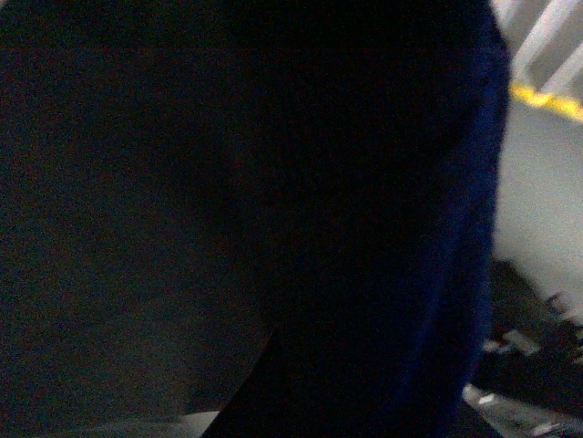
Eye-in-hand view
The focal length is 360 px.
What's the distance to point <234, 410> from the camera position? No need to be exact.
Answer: approximately 59 millimetres
